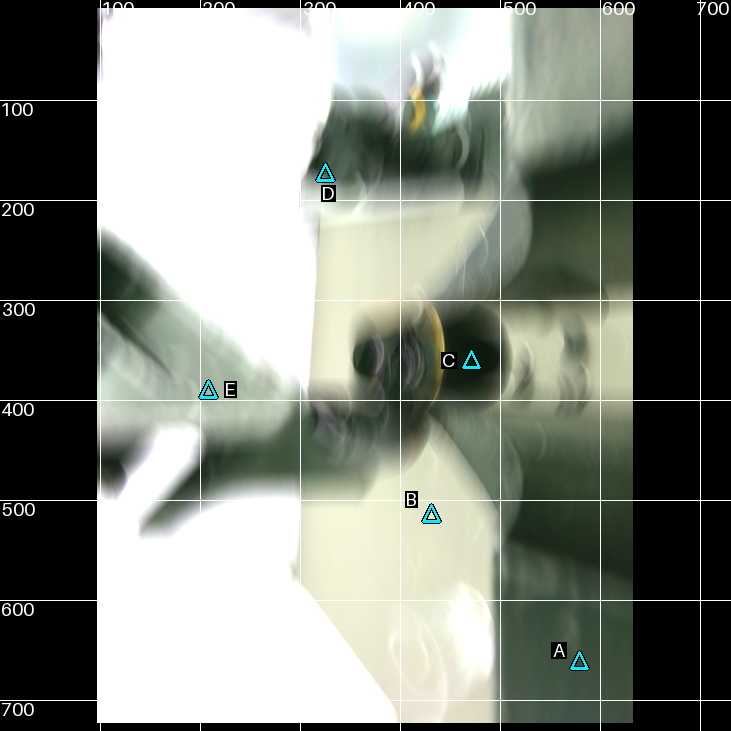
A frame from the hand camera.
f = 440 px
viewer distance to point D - 449 millimeters
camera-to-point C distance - 114 millimeters
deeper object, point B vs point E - point B
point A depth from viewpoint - 30 millimeters
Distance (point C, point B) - 465 millimeters
